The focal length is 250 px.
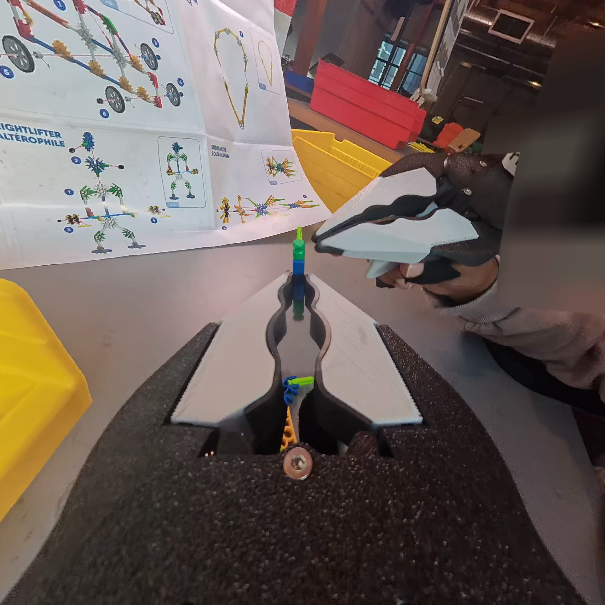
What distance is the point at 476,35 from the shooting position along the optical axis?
175.68 inches

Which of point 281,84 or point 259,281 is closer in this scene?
point 259,281

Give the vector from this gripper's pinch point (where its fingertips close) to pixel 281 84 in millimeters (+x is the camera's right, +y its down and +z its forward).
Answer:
(-32, -326, 243)

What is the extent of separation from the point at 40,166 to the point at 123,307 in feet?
0.478

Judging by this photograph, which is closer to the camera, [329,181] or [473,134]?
[329,181]

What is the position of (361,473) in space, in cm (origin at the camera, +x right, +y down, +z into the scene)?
(1.2, 3.4, 5.1)

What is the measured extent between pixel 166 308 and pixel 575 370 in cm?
45.6

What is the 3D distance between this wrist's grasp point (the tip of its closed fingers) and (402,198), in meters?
0.083

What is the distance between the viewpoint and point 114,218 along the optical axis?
27.5cm

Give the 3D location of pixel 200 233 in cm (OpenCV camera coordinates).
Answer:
(-13.0, -8.9, 32.5)

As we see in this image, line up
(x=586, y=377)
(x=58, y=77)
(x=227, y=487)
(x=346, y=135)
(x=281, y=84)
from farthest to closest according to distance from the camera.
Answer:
(x=346, y=135) > (x=281, y=84) > (x=586, y=377) > (x=58, y=77) > (x=227, y=487)

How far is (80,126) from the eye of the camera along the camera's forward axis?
0.221 meters

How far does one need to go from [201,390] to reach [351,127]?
799 mm

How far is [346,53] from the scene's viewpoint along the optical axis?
4.113 meters

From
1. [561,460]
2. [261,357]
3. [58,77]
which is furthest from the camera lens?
[561,460]

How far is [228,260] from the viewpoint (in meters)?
0.308

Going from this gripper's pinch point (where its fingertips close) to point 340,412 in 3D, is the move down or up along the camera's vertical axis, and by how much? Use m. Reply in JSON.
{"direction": "down", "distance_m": 0.044}

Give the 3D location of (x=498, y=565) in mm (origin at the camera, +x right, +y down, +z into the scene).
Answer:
(31, 41, 40)

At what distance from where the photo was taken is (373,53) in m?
4.386

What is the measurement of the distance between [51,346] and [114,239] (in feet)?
0.667

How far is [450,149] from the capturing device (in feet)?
8.829

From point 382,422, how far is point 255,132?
429 mm

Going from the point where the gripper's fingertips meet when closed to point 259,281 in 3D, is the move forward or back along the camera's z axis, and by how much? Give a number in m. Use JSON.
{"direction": "forward", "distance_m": 0.147}

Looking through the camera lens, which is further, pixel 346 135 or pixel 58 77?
pixel 346 135

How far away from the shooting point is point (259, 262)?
0.326 metres

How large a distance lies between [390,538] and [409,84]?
242.32 inches

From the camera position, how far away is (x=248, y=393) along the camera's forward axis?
7.1 cm
